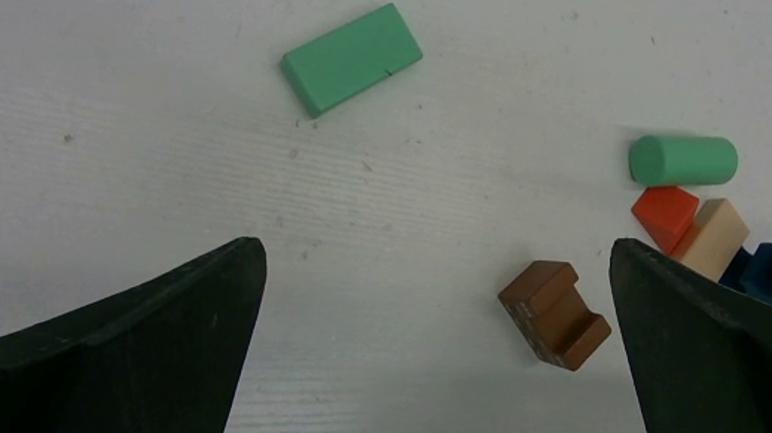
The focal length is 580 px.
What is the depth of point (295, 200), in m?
0.26
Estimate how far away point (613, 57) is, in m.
0.35
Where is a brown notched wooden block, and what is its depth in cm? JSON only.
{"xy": [542, 301], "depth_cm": 27.6}
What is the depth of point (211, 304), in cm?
12.1
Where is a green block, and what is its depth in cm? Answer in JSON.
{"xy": [341, 63], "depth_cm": 25.7}
